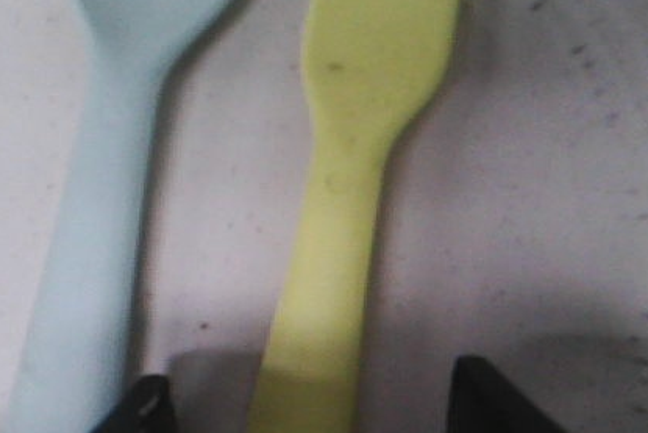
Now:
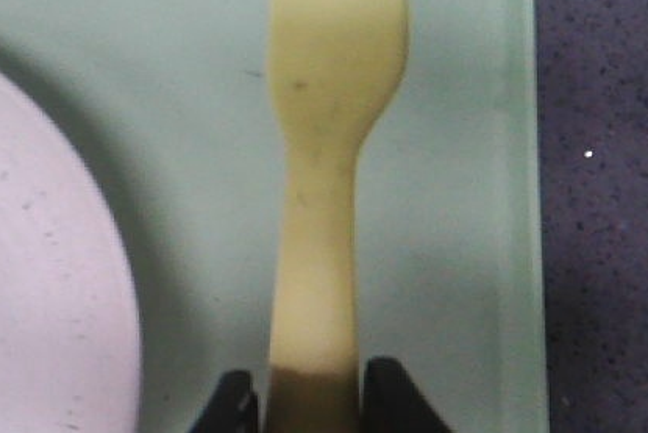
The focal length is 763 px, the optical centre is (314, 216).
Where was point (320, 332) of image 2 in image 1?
moved
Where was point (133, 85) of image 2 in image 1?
out of view
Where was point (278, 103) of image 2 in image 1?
moved
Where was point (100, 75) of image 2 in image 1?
out of view
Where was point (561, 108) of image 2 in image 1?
out of view
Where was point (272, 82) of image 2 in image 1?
moved
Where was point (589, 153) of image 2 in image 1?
out of view
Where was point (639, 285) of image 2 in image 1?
out of view
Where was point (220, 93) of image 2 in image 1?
out of view
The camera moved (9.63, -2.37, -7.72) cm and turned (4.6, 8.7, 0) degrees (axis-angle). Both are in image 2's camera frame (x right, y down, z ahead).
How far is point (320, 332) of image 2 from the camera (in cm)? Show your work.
Match in image 1: it moved, so can't triangulate
Estimated depth ≈ 11.3 cm
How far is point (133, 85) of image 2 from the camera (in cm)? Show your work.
Match in image 1: out of view, so can't triangulate
Estimated depth ≈ 22.3 cm
